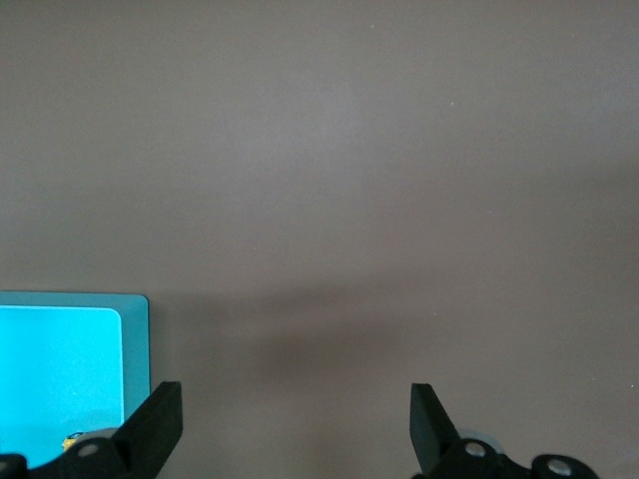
Sideways distance, fingertips to the bin seen at x=135, y=330 in inches?
left by 8.9

Along the gripper's axis, how far is the bin seen at x=135, y=330 ahead of the jaws in inches?
12.5

